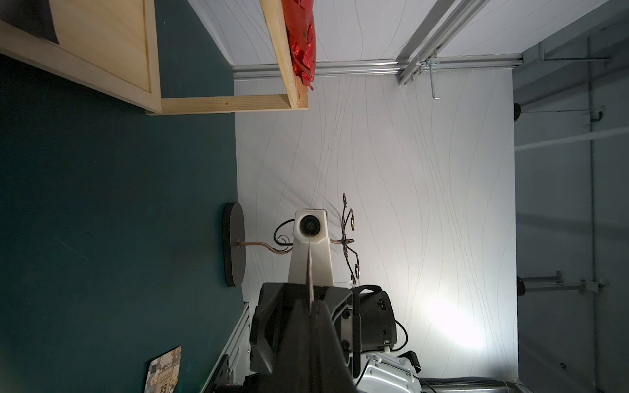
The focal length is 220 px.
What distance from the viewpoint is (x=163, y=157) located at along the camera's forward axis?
13.60 inches

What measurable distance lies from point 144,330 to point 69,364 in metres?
0.095

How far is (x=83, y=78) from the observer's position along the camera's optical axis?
200mm

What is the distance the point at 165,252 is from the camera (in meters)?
0.344

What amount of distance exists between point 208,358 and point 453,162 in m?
0.879

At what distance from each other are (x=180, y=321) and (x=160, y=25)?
0.456 metres

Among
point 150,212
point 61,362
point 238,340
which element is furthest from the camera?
point 238,340

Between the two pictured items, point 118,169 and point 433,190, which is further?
point 433,190

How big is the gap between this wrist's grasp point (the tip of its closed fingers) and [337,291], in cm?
10.1

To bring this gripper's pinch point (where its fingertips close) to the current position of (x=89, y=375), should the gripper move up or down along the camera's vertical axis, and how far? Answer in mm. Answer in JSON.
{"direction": "down", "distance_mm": 125}

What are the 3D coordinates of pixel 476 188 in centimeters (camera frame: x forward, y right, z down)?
(76.5, 57.5, -0.5)

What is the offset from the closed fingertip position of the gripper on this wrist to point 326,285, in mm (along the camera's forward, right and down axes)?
(117, 15, 36)

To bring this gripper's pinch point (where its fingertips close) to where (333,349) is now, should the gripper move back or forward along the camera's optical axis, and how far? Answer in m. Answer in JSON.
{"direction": "back", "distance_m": 0.027}

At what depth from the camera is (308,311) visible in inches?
3.53

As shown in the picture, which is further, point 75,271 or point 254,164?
point 254,164

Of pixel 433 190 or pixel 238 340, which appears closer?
pixel 238 340

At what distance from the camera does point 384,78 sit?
2.482ft

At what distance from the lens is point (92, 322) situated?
22.6 centimetres

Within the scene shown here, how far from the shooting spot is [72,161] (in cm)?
21.2

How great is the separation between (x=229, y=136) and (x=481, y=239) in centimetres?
89.6

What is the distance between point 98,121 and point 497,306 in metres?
1.123

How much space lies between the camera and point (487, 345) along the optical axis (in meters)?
0.770

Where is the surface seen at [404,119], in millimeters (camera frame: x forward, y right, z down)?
(759, 322, -227)

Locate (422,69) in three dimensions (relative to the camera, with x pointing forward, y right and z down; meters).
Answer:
(0.666, 0.337, -0.340)

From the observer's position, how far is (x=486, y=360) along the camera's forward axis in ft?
2.527

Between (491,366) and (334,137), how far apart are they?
3.058 ft

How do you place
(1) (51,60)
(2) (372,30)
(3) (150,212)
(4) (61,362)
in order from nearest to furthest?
(1) (51,60) < (4) (61,362) < (3) (150,212) < (2) (372,30)
